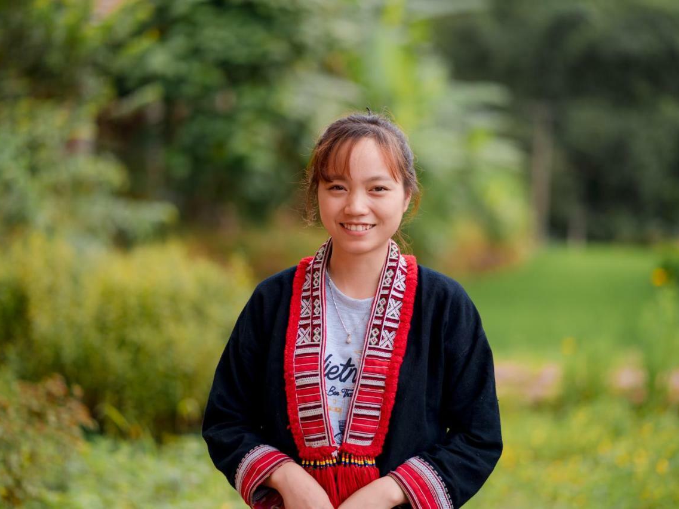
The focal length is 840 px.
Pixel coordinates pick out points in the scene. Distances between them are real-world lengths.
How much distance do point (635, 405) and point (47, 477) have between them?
4242 millimetres

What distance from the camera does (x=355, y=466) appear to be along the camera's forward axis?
1799mm

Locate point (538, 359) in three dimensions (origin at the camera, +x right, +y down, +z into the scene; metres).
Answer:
(1.97, 1.04, 8.29)

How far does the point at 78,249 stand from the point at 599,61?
30.7 m

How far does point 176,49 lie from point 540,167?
77.1 ft

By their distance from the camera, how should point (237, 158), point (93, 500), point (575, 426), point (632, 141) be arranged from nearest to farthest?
point (93, 500) → point (575, 426) → point (237, 158) → point (632, 141)

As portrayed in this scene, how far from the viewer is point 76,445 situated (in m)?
3.90

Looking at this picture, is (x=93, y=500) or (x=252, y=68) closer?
(x=93, y=500)

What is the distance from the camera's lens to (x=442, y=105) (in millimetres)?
14839

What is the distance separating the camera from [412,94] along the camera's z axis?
43.3 feet

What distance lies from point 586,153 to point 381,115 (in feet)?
107

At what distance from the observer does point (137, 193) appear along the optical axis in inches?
434

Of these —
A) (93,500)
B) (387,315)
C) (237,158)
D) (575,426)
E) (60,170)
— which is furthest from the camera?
(237,158)

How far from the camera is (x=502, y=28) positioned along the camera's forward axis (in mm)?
34503

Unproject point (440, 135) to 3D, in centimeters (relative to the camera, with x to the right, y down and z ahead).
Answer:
(154, -181, 1275)

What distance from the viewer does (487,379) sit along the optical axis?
189 cm

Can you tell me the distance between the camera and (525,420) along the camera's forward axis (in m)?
6.14

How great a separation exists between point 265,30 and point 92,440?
6354 mm

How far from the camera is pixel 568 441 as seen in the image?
5.49m

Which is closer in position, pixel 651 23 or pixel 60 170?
pixel 60 170

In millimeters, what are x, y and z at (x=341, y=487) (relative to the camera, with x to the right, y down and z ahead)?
(4, 500, 1788)

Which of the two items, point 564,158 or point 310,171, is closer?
point 310,171

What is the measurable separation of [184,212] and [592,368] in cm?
729
